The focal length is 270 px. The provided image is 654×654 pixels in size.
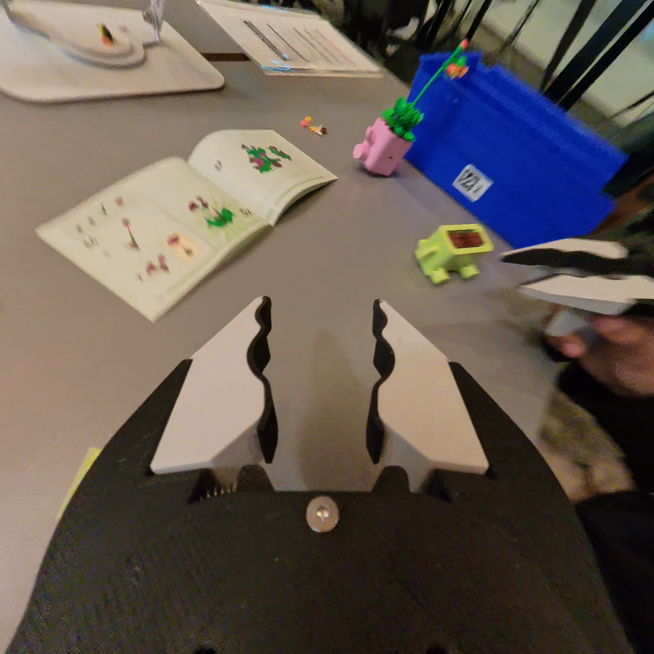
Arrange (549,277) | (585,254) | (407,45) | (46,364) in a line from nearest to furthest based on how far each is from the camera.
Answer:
1. (46,364)
2. (549,277)
3. (585,254)
4. (407,45)

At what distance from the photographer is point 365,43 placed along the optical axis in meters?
1.945

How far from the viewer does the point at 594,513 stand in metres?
0.251

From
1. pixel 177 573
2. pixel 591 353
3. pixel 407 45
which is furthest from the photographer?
pixel 407 45

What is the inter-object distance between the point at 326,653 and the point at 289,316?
201 mm

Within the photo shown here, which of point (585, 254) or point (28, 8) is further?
point (28, 8)

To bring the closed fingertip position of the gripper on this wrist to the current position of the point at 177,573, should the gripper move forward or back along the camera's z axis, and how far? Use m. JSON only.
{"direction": "back", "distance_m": 0.110}

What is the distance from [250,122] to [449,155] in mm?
263

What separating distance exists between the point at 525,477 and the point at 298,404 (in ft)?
0.503

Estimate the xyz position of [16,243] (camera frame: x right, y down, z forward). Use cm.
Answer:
(-21.3, -5.8, 18.8)

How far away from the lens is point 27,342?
0.540 feet

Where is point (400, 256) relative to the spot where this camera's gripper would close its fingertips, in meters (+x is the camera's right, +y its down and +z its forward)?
(0.082, -0.064, 0.154)

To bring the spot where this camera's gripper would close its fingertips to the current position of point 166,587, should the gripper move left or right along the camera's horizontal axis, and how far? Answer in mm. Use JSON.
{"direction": "left", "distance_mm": 25}

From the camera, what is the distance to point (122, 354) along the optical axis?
0.583 ft

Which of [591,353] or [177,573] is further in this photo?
[591,353]

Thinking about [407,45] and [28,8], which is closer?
[28,8]

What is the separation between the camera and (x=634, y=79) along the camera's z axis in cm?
403.7

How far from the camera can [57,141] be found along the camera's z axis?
236 millimetres

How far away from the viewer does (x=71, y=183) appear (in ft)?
0.728

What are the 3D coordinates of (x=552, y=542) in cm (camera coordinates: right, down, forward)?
(4.1, 3.9, 5.0)

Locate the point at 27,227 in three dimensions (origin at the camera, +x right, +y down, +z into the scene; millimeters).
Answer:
(-213, -71, 195)

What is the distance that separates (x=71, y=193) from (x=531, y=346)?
455 millimetres

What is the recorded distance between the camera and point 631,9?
3.191 ft

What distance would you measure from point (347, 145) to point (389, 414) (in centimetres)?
41.4

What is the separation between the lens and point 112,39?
0.987ft

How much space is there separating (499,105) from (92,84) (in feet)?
1.844

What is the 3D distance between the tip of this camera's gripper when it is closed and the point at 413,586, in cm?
12.4
